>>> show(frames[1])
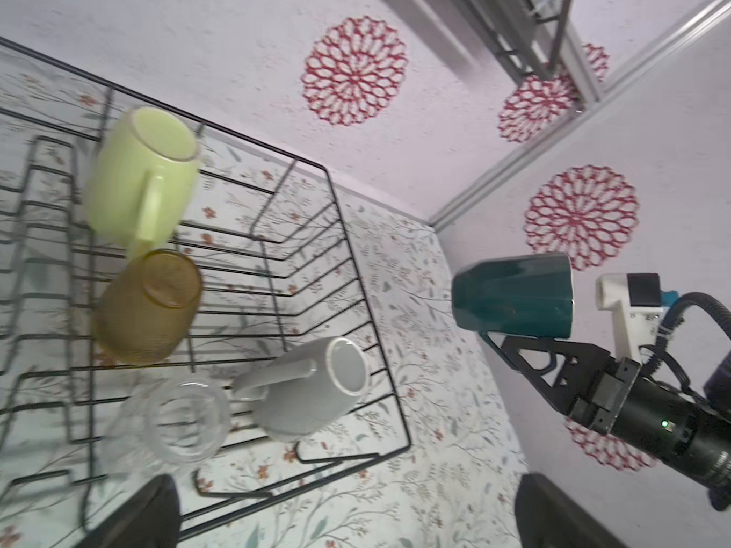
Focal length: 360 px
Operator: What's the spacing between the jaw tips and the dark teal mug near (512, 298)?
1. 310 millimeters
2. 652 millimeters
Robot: 1
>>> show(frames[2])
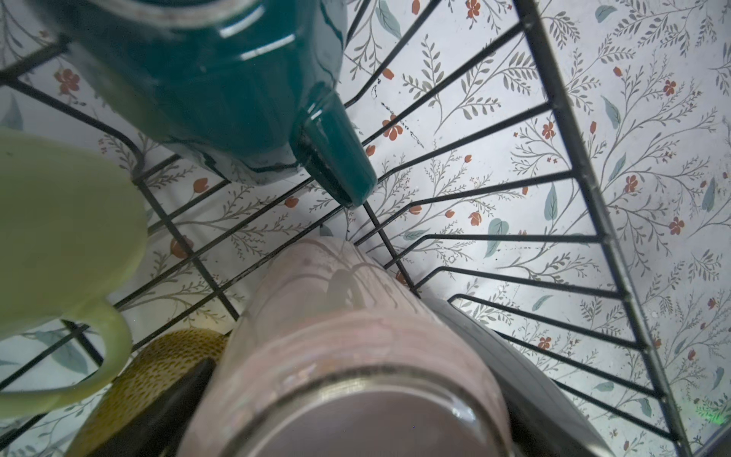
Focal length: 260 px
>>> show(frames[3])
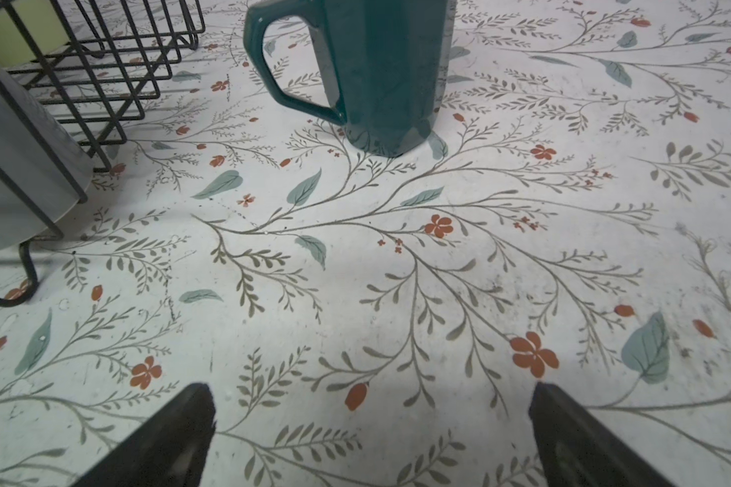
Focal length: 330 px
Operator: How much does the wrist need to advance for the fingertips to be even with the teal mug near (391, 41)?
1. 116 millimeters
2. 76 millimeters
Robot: 1
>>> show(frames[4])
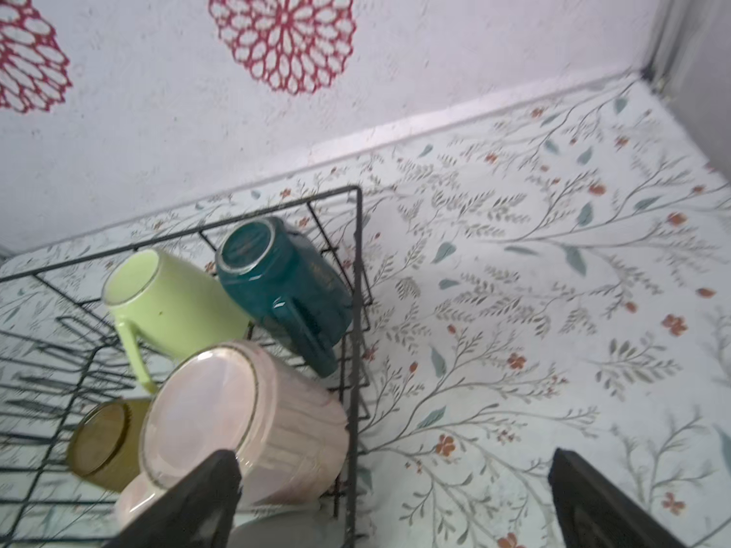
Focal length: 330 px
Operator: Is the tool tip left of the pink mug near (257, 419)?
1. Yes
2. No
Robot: 2
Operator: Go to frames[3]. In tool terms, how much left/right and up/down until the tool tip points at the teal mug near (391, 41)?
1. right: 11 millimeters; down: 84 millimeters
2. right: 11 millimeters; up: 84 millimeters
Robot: 2
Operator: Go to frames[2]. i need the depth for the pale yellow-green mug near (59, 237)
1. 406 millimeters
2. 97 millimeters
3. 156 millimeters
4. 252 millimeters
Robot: 2
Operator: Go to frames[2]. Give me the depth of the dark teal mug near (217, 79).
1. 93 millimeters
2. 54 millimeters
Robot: 2
